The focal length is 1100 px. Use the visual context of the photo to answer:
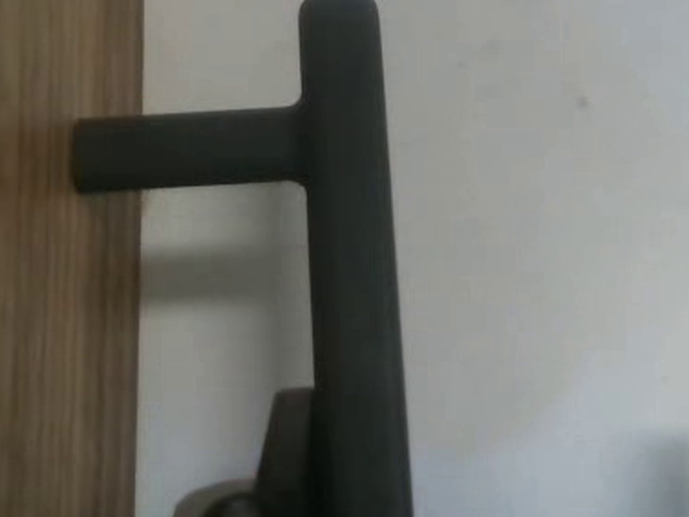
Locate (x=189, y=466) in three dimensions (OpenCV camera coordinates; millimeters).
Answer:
(-35, 47, 251)

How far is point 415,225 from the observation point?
27.2cm

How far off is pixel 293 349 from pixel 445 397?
0.122 feet

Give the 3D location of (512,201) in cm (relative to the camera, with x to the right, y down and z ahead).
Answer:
(4.2, -1.4, 27.2)

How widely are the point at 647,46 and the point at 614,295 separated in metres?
0.069

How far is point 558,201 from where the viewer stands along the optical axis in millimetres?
273

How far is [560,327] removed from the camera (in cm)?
26.4

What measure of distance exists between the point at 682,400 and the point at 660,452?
0.53 inches

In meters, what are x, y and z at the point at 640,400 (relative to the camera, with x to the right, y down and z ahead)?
(0.069, 0.033, 0.259)

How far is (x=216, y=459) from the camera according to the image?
24.8 cm

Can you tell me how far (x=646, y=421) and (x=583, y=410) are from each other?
0.015 metres

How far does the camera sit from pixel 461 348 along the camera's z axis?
0.861 feet

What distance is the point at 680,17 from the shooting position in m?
0.290

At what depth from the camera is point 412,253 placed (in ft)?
0.886

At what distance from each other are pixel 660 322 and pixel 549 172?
0.045 meters

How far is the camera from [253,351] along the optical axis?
0.834 feet

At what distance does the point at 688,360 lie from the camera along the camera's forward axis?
263 millimetres

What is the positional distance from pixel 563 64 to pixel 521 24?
0.61 inches
